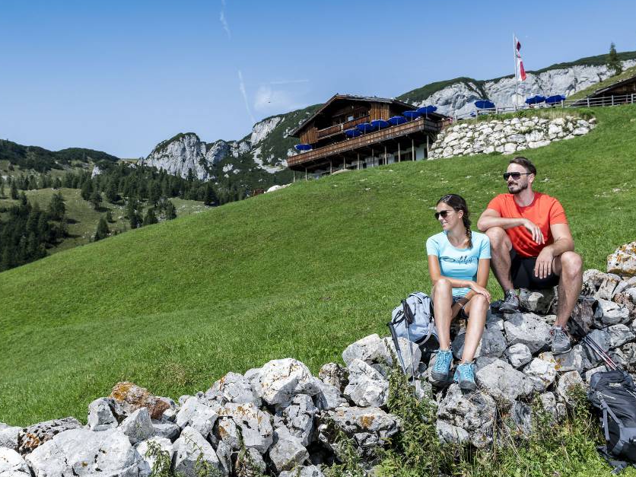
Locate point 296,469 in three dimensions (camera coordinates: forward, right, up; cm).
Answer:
(538, -25, -259)

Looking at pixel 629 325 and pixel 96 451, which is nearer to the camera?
pixel 96 451

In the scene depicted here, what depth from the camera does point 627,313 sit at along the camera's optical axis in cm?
805

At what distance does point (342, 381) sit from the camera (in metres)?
7.07

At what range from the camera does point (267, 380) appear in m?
6.46

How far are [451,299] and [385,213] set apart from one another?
26.8 meters

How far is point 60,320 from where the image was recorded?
24.0 meters

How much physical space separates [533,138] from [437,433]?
46.5 m

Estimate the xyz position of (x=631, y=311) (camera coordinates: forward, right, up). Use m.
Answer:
(8.21, 5.18, -1.21)

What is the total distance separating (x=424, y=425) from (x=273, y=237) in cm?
2665

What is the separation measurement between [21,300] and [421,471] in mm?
28120

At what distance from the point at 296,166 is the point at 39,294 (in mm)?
46647

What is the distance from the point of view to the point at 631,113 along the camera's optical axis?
1705 inches

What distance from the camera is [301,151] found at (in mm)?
72059

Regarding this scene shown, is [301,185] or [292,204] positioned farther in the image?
[301,185]

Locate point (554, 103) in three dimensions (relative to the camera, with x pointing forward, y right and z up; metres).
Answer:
(57.03, 27.52, 15.88)

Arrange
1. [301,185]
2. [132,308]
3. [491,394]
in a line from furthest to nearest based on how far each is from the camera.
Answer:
[301,185] → [132,308] → [491,394]

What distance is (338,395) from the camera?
673 centimetres

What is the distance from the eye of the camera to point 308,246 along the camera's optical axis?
1159 inches

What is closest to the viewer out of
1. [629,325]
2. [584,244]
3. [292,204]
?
[629,325]

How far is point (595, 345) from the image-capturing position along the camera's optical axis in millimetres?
7507

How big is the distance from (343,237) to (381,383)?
76.6ft

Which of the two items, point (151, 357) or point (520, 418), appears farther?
point (151, 357)
